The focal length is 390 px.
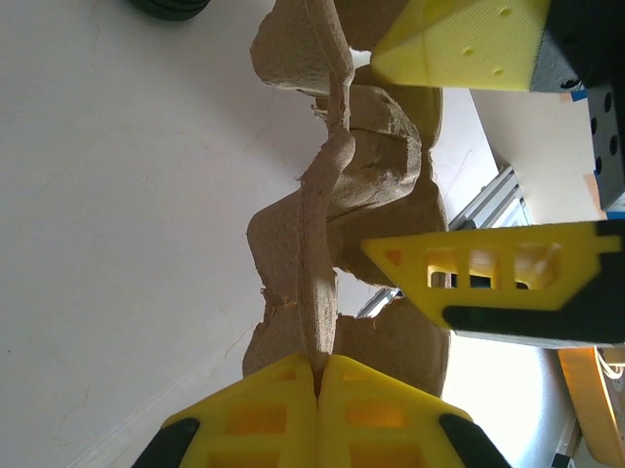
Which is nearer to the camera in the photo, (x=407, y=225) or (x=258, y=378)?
(x=258, y=378)

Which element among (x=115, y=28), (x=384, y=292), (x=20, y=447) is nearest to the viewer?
(x=20, y=447)

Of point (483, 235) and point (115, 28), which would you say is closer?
point (483, 235)

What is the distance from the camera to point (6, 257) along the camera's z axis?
24.8 centimetres

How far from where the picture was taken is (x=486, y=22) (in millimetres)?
121

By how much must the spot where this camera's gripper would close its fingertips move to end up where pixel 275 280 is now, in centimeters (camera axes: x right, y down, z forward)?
(-1.2, -2.2, 1.6)

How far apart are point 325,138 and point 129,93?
209mm

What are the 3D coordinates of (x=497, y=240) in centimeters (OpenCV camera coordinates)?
(4.4, 0.2, 9.2)

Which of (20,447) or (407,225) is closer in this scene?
(407,225)

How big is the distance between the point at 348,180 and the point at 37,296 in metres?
0.247

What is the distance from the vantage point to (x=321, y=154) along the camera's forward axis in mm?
96

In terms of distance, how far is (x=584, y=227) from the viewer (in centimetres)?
8.1

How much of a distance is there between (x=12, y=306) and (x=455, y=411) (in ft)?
0.940

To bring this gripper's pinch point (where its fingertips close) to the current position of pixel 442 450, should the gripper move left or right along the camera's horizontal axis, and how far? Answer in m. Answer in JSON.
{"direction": "right", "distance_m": 0.017}

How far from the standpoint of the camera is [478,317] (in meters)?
0.092

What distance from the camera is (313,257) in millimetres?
86

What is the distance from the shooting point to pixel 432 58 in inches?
5.37

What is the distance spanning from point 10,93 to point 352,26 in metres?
0.245

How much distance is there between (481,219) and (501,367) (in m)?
0.247

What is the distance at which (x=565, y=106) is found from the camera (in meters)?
0.638

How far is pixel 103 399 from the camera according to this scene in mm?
273

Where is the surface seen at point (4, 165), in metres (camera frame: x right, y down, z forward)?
(-0.206, -0.045, 0.253)

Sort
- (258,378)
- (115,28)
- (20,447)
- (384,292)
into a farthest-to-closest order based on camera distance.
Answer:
(384,292) → (115,28) → (20,447) → (258,378)

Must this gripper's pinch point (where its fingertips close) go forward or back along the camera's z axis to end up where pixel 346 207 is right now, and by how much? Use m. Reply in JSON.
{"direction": "forward", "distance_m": 0.034}

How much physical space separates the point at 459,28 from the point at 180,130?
0.265 metres

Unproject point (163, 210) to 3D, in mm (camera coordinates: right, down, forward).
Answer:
(-123, -19, 316)

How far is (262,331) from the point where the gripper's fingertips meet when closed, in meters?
0.032
